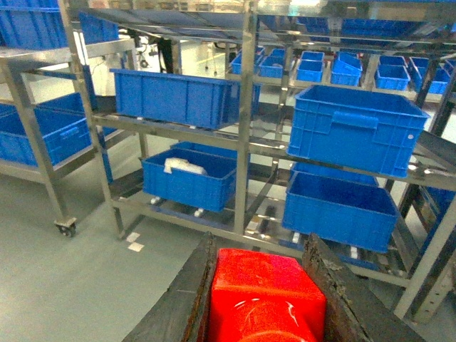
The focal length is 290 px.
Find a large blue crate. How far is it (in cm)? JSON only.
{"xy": [361, 130], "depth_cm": 73.2}
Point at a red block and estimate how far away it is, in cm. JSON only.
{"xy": [265, 299], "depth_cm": 7.5}
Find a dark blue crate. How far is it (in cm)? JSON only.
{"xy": [353, 214], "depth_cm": 110.6}
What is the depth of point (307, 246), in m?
0.09
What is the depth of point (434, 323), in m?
1.16
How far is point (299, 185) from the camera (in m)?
1.43
